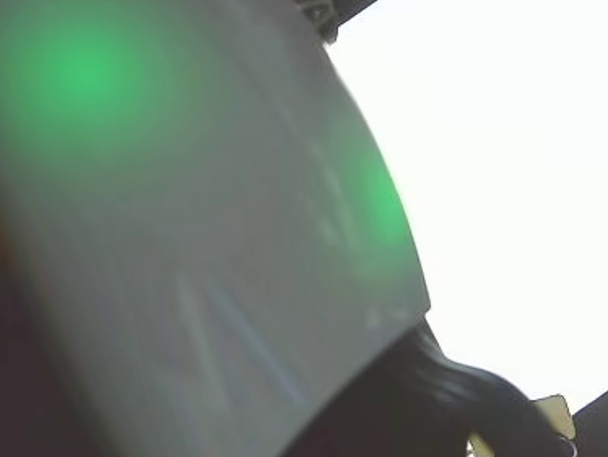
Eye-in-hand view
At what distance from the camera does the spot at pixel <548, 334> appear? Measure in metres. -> Approximately 0.566 metres.
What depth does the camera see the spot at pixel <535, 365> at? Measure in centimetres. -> 57.9 centimetres, roughly.
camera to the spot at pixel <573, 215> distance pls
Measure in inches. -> Around 19.7 inches.
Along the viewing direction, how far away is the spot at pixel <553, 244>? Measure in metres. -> It's roughly 0.505 metres from the lens.
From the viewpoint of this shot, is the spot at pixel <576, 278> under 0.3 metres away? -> no
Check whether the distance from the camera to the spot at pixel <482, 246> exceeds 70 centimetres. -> no
